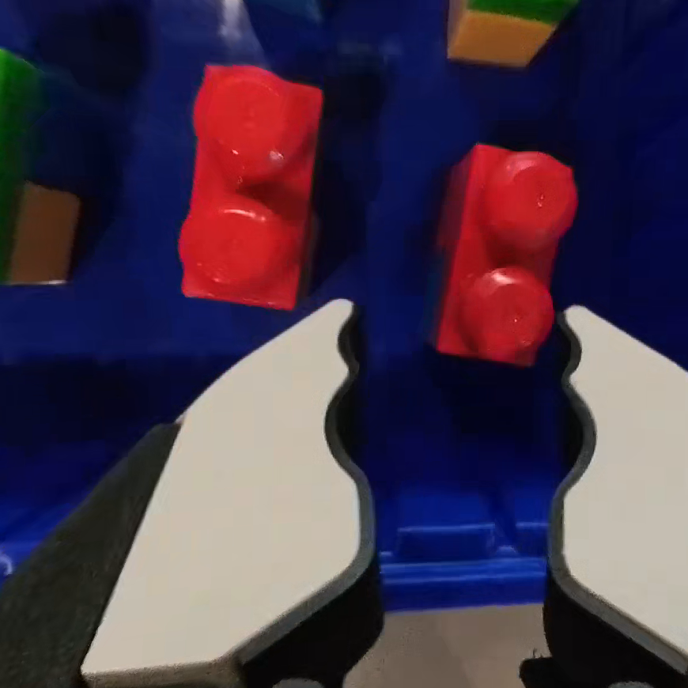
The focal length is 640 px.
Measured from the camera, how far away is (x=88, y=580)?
0.076 meters

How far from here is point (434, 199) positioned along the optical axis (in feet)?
0.800

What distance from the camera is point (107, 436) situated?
261mm

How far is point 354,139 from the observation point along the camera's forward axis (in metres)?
0.243

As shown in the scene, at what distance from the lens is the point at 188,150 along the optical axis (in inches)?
9.73

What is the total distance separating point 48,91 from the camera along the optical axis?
224 mm

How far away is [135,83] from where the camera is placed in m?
0.246
